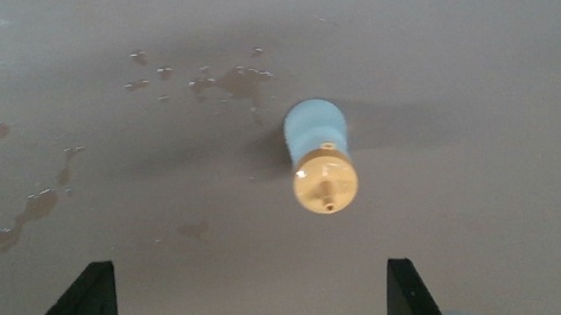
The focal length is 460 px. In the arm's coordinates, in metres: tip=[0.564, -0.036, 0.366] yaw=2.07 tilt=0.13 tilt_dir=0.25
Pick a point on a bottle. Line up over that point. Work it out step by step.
Bottle: pixel (319, 151)
Going straight down, the gripper lands at: (280, 73)
Gap right in the picture ≈ 0.037 m
Gap up in the picture ≈ -0.042 m
Picture right, in the arm's axes = (cos(yaw), sin(yaw)) = (cos(2.07), sin(2.07)) = (-0.479, 0.878)
Picture up, in the arm's axes = (-sin(yaw), cos(yaw)) = (-0.878, -0.479)
Move = gap right · picture right + gap up · picture up = 0.037 · (-0.479, 0.878) + (-0.042) · (-0.878, -0.479) = (0.019, 0.053) m
Goal = tip + move = (0.564, -0.036) + (0.019, 0.053) = (0.583, 0.017) m
Length of the move = √(0.019² + 0.053²) = 0.056 m
Lined up before moving (within 0.02 m)? 0.056 ≥ 0.02, so no
